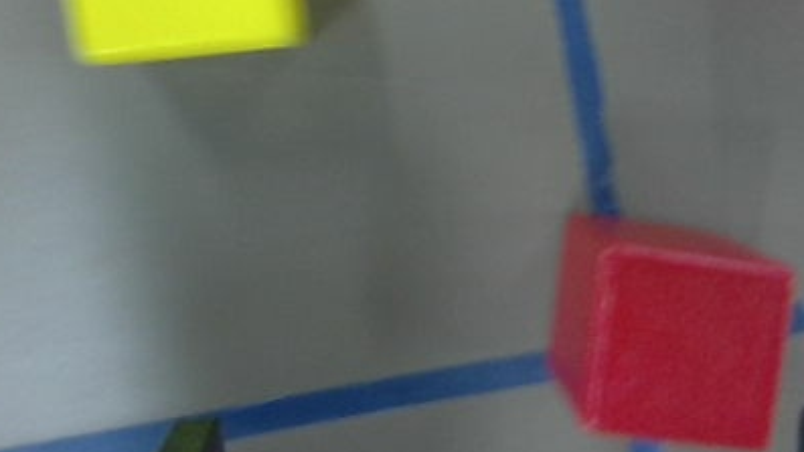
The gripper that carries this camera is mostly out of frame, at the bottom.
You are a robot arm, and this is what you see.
[request] does the tool need to go right to center on the red block near (x=671, y=335)
(yes/no)
[reply] yes
[request] With 30 mm more along my pointing direction, would I still be short of the red block near (x=671, y=335)? (yes/no)
[reply] yes
